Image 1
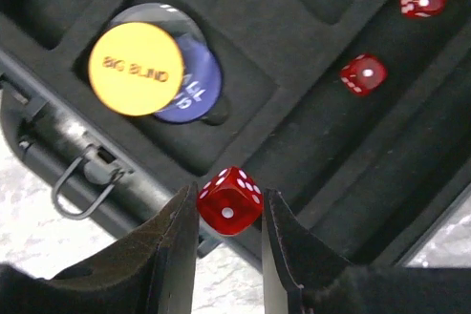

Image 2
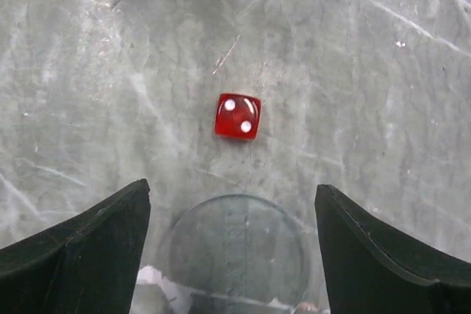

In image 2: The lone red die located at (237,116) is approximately 17mm in width.
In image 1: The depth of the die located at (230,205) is 142mm.
